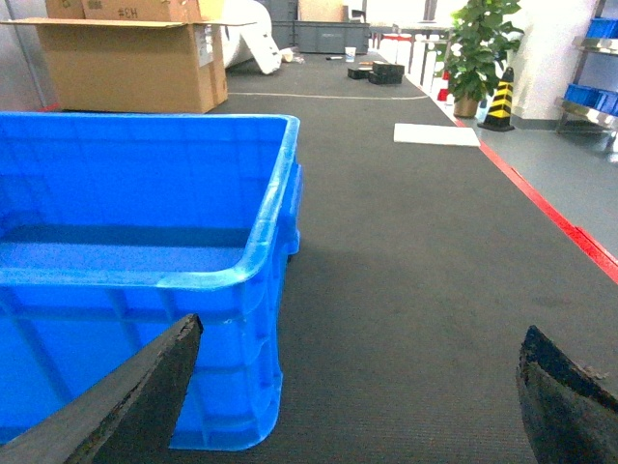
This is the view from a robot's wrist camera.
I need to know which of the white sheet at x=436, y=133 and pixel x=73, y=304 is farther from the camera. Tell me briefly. Farther: the white sheet at x=436, y=133
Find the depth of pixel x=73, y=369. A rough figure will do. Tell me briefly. Close to 236 millimeters.
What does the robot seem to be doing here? It seems to be moving or handling items around a blue bin, but the gripper isn't holding anything in view.
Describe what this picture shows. A large blue plastic bin sits on a dark surface between two dark gripper fingers, with cardboard boxes, a green plant and a black and yellow striped post in the background.
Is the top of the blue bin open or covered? The top of the blue bin is open.
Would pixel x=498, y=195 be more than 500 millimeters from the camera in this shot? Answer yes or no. Yes.
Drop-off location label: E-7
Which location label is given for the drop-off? The drop-off location is E-7.
